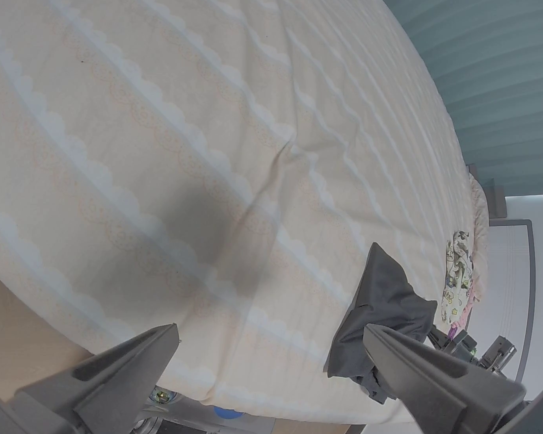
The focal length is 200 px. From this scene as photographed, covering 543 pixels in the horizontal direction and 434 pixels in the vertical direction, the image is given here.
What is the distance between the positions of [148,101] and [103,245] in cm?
11.9

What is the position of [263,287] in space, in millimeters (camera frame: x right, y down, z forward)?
(-8, 65, 181)

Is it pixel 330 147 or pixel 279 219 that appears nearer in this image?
pixel 279 219

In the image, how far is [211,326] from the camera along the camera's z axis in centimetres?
15.3

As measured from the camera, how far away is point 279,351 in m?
0.18

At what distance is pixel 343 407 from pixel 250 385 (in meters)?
0.21

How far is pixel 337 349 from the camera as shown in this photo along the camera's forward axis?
217mm

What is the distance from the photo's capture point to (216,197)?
16.8cm

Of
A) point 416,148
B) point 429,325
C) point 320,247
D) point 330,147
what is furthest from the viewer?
point 416,148

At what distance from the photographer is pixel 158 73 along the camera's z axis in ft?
0.48

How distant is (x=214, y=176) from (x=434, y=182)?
2.031 ft

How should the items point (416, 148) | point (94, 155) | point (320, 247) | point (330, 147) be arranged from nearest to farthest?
point (94, 155) → point (320, 247) → point (330, 147) → point (416, 148)

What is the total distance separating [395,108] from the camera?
390 millimetres

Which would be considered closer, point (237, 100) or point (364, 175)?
point (237, 100)

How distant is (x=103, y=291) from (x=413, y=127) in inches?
26.01

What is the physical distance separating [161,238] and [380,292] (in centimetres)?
28.3

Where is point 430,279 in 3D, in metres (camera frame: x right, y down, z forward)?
(0.418, 0.158, 0.439)

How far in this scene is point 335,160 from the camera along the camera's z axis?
0.820ft

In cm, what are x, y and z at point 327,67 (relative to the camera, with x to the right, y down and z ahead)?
(8.5, -22.9, 26.8)

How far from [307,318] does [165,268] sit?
15.7 centimetres

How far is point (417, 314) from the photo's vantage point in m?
0.32

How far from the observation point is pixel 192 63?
0.16m

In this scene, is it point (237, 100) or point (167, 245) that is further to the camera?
point (237, 100)
